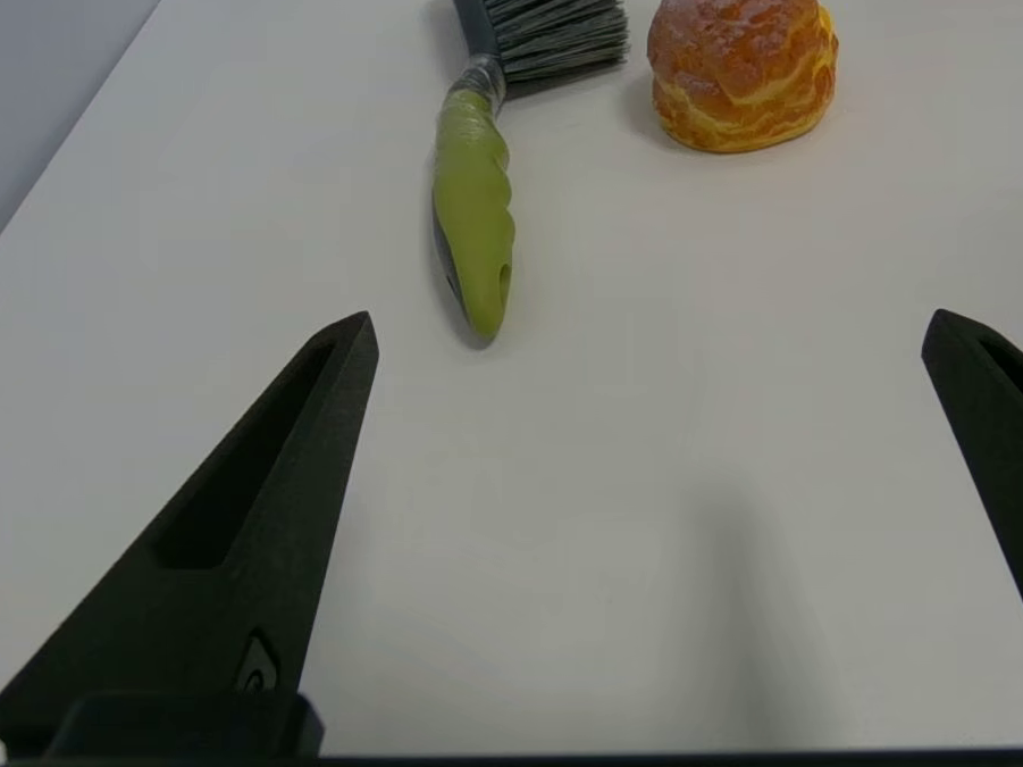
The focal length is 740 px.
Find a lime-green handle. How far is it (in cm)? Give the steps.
Location: (470, 177)
Edges: (437, 216), (508, 210)
Span in pixels = sqrt((508 - 437)^2 + (216 - 210)^2) = 71 px
Real span ≈ 2.4 cm
Distance = focal length * real span / span in pixels = 740 * 2.4 / 71 = 25.0 cm
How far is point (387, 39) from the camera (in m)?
0.411
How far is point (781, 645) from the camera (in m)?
0.168
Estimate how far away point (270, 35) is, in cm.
44.2
